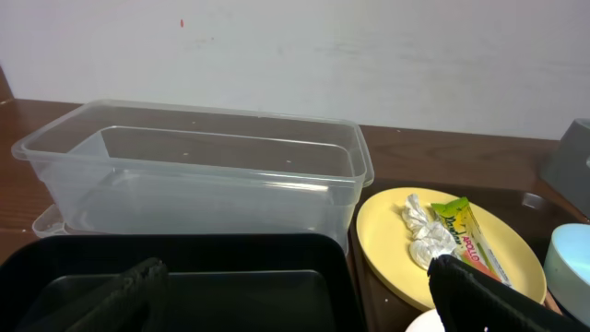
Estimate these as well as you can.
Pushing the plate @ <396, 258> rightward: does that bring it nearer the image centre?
no
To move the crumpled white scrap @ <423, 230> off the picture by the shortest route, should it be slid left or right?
right
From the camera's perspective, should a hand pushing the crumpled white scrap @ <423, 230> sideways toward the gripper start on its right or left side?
right
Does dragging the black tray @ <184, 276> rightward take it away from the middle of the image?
no
